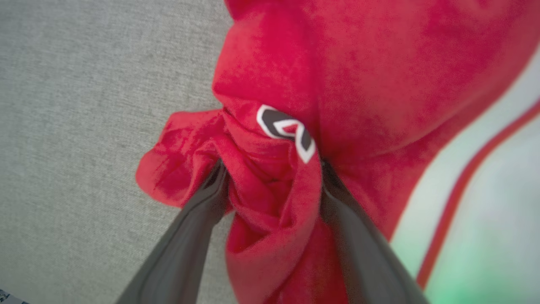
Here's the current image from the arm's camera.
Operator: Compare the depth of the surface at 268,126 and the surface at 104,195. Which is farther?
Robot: the surface at 104,195
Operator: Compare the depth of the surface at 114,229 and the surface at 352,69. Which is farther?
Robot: the surface at 114,229
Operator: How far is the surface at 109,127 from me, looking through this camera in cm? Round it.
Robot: 10 cm
